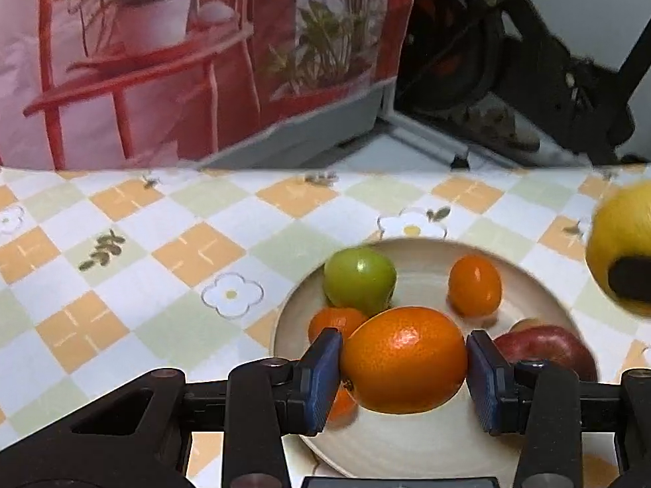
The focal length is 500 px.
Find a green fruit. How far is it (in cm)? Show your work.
Pixel: (360, 280)
Edge pixels: (324, 267), (394, 289)
Size in pixels = √((394 - 324)² + (289 - 267)²) = 73 px
Real size ≈ 4.7 cm
Distance from the camera = focal length · real size / size in pixels = 500 · 4.7 / 73 = 32.2 cm
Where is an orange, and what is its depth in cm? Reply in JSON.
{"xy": [405, 359], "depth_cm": 13.1}
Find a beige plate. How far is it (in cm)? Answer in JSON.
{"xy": [544, 300], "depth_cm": 33.6}
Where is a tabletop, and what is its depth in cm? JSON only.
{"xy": [80, 253], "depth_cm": 33.9}
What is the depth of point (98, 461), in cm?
5.9
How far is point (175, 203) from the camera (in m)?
0.403
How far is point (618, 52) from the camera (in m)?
1.303
